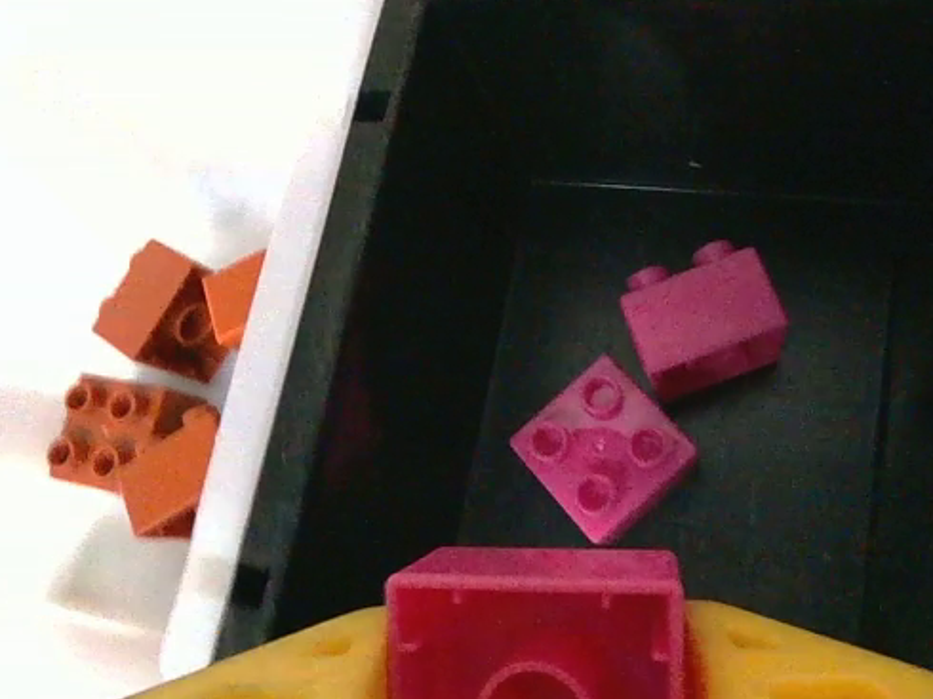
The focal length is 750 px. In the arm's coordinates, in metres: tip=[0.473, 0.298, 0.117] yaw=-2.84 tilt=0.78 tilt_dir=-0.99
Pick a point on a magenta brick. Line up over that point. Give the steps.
Magenta brick: at (535, 688)
Where the gripper would land: (540, 642)
Gap right in the image ≈ 0.003 m
Gap up in the image ≈ -0.003 m
Image right, in the arm's axes = (cos(yaw), sin(yaw)) = (cos(-2.84), sin(-2.84)) = (-0.955, -0.297)
Image up, in the arm's axes = (-sin(yaw), cos(yaw)) = (0.297, -0.955)
Move = gap right * image right + gap up * image up = 0.003 * (-0.955, -0.297) + (-0.003) * (0.297, -0.955) = (-0.004, 0.002) m
New position = tip + move = (0.473, 0.298) + (-0.004, 0.002) = (0.469, 0.300) m
Distance to move = sqrt((-0.004)^2 + 0.002^2) = 0.004 m
Already lined up (within 0.02 m)? 0.004 < 0.02, so yes
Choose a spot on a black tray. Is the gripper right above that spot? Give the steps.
Black tray: at (351, 379)
Where the gripper would land: (540, 642)
Gap right in the image ≈ -0.040 m
Gap up in the image ≈ 0.044 m
Image right, in the arm's axes = (cos(yaw), sin(yaw)) = (cos(-2.84), sin(-2.84)) = (-0.955, -0.297)
Image up, in the arm's axes = (-sin(yaw), cos(yaw)) = (0.297, -0.955)
Move = gap right * image right + gap up * image up = -0.040 * (-0.955, -0.297) + 0.044 * (0.297, -0.955) = (0.051, -0.030) m
New position = tip + move = (0.473, 0.298) + (0.051, -0.030) = (0.524, 0.268) m
Distance to move = sqrt(0.051^2 + (-0.030)^2) = 0.059 m
Lined up (within 0.02 m)? 0.059 >= 0.02, so no
